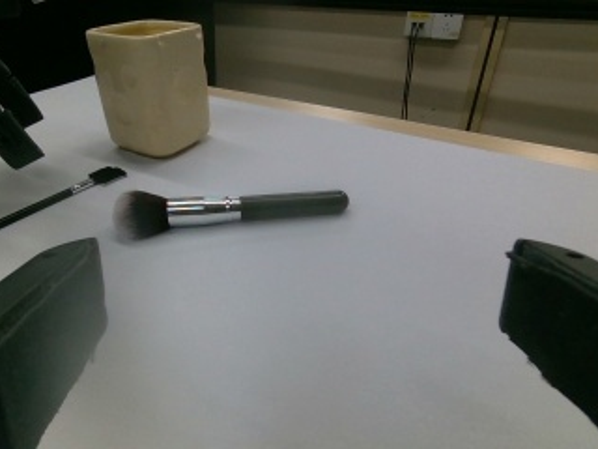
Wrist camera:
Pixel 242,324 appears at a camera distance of 21.3 centimetres.
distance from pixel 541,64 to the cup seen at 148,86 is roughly 133.0 centimetres
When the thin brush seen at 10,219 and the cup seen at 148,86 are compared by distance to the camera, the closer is the thin brush.
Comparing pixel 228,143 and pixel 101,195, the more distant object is pixel 228,143.
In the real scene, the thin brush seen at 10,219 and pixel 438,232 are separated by 30.8 centimetres, point to point.
